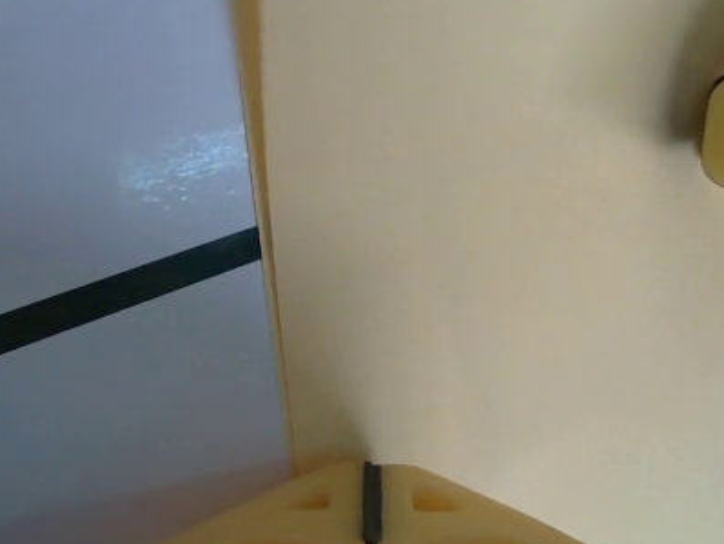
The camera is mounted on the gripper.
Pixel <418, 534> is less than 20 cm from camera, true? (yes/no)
Yes.

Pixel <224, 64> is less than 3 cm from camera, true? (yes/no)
No.

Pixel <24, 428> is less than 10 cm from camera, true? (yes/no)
Yes.

